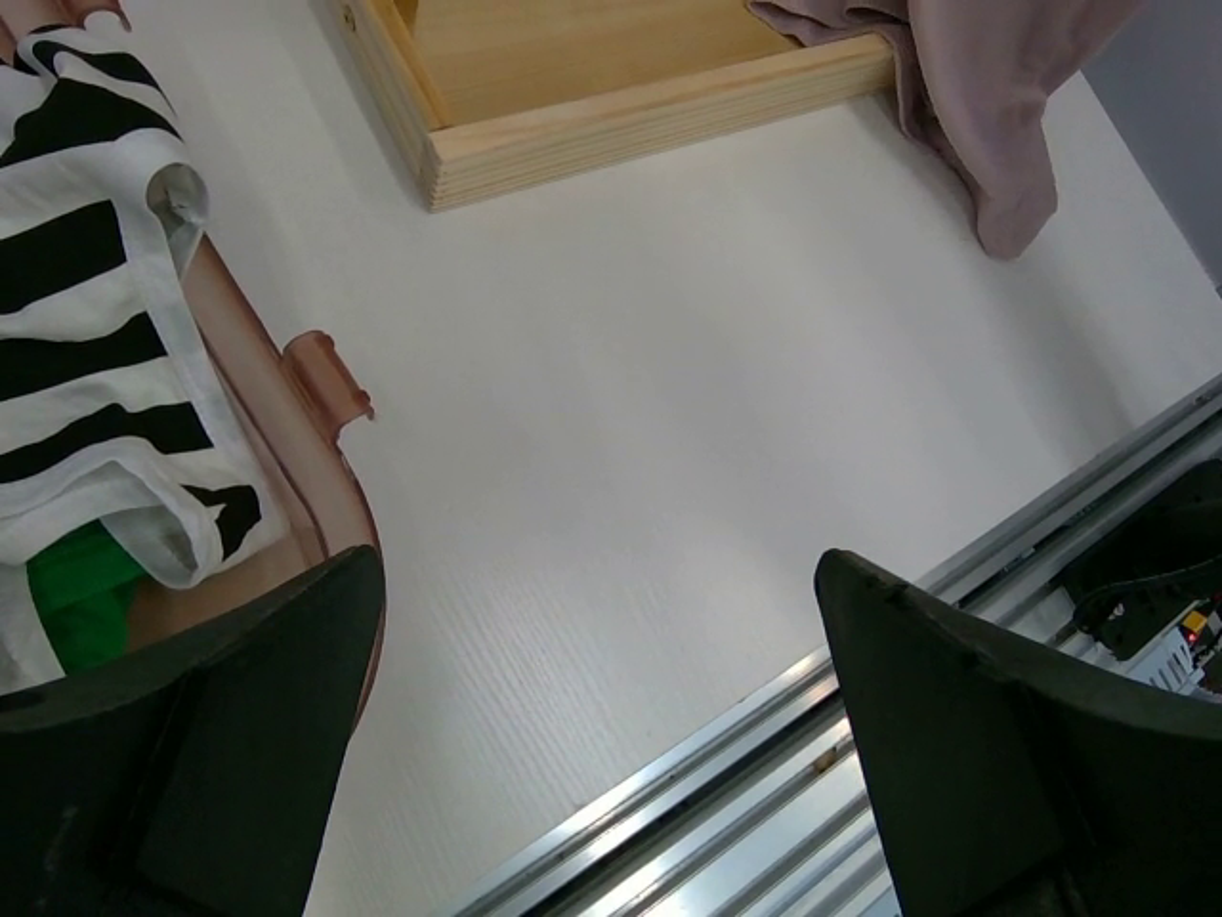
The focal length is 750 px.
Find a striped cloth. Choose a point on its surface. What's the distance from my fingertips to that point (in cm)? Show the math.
Where the fingertips would meet: at (604, 562), depth: about 14.9 cm
Striped cloth: at (121, 434), depth: about 26.0 cm
Forward = object depth - fingertip depth = 26.0 - 14.9 = 11.1 cm
Right of the fingertips: about -17.2 cm
Down from the fingertips: about -3.0 cm
Straight-line distance = sqrt(forward^2 + right^2 + down^2) = sqrt(11.1^2 + (-17.2)^2 + (-3.0)^2) = 20.7 cm
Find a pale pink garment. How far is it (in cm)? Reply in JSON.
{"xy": [982, 65], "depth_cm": 50.1}
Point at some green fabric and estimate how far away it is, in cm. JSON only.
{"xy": [83, 581], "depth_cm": 26.5}
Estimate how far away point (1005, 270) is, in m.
0.558
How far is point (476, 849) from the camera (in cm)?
34.4
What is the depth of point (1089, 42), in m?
0.513
